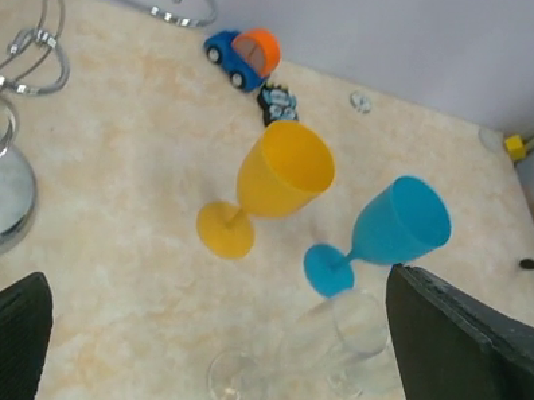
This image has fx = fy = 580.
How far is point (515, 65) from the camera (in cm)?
93.4
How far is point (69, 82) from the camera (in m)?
0.691
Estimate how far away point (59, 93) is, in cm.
67.9
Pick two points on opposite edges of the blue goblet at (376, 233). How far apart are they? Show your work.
Actual size ≈ 18.3 cm
Endpoints: (304, 270), (442, 201)
Size in pixels = √((442 − 304)² + (270 − 201)²) = 154 px
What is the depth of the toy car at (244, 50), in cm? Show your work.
Actual size ≈ 7.8 cm
Endpoints: (224, 71), (265, 30)
Size in pixels = √((265 − 224)² + (71 − 30)²) = 58 px
Distance from the camera = focal length × actual size / size in pixels = 580 × 7.8 / 58 = 78.0 cm
